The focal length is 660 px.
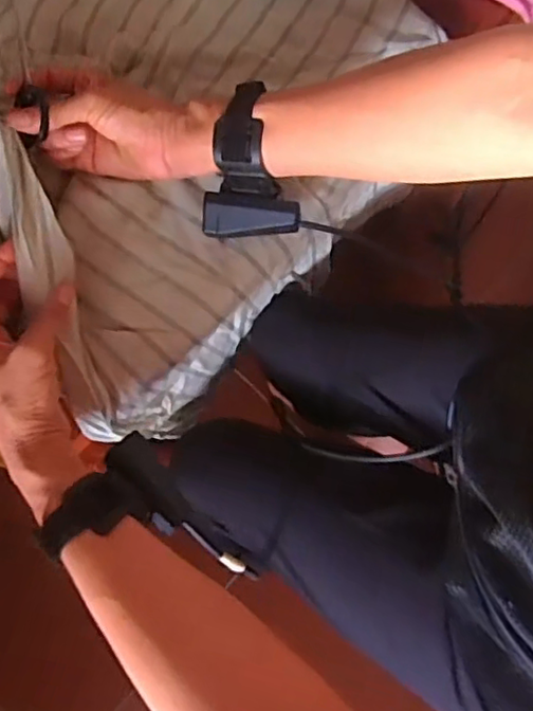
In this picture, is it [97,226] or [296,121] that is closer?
[296,121]

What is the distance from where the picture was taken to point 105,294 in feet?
1.61

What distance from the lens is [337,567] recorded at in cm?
53.5

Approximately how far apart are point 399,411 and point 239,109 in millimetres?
282

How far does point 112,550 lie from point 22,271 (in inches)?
8.04

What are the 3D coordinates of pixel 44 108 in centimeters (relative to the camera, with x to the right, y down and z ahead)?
(-15.9, -17.8, 45.3)

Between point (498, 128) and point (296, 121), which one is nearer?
point (498, 128)

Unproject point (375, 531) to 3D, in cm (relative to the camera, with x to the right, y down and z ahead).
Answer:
(8.3, 13.2, 52.3)

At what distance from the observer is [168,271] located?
1.638 feet

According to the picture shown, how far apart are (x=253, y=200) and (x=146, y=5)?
21.8 cm

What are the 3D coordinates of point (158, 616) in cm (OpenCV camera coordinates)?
(-5.8, 13.6, 36.0)

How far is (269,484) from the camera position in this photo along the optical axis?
0.56m

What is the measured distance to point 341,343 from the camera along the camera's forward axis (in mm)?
583

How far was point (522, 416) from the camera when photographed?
439 millimetres

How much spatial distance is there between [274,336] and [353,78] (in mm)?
275

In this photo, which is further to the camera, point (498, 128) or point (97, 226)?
point (97, 226)

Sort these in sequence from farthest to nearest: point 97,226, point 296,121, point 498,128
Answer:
point 97,226 > point 296,121 > point 498,128

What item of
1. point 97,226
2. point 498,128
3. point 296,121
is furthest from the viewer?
point 97,226

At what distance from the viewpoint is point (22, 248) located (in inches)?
17.86

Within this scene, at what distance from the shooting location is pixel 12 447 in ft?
1.36

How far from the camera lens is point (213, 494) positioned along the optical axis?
0.56m

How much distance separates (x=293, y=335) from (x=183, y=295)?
0.458 ft

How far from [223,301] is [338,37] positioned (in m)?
0.24
